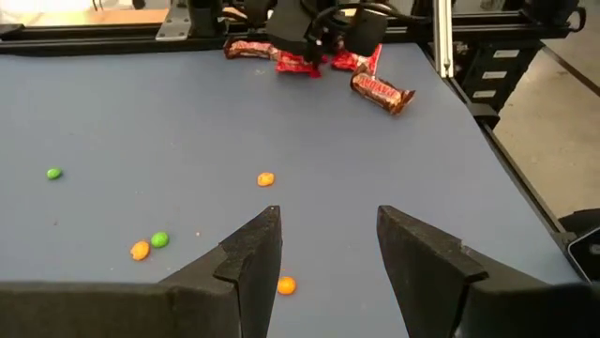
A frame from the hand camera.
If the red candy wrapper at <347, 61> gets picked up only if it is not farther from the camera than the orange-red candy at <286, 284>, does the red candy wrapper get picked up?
No
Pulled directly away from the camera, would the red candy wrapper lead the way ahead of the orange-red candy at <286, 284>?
Yes
